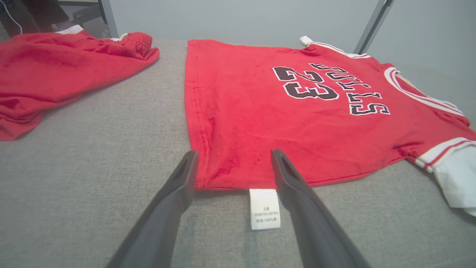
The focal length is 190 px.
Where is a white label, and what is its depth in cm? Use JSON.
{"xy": [264, 208], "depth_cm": 15.3}
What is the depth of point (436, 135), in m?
0.22
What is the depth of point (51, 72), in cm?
20.6
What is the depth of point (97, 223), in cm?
13.4
